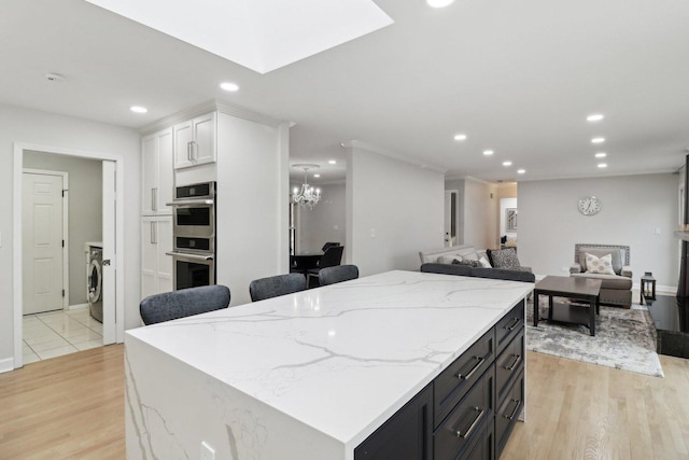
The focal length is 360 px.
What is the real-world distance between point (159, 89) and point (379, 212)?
3.27 meters

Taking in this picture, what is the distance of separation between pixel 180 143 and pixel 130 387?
280 centimetres

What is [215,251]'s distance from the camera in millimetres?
3262

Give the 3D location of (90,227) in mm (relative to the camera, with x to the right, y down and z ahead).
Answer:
(-3998, -34, 5695)

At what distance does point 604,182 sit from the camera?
7.94 metres

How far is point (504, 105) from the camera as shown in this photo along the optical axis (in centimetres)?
331

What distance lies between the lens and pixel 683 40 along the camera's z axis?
213 cm

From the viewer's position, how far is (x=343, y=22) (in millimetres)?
2146

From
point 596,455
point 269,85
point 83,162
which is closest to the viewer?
point 596,455

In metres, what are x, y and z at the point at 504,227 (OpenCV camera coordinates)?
(4.94, -0.07, 11.16)

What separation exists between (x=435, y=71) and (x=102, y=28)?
6.81 ft

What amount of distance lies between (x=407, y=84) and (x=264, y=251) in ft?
6.82

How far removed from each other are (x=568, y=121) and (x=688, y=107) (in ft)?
3.08

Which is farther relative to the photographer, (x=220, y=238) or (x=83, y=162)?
(x=83, y=162)

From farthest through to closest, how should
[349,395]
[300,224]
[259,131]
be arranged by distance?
[300,224] → [259,131] → [349,395]

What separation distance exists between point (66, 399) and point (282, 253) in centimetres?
210

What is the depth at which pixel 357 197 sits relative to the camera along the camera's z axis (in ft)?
16.0

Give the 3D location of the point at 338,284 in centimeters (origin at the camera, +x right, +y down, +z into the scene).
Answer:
(-4, 38, 249)

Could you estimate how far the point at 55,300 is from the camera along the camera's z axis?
5410 mm

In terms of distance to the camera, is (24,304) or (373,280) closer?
(373,280)

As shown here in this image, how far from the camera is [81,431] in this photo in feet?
7.62

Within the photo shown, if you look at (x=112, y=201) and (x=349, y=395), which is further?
(x=112, y=201)

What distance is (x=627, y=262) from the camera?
24.7ft
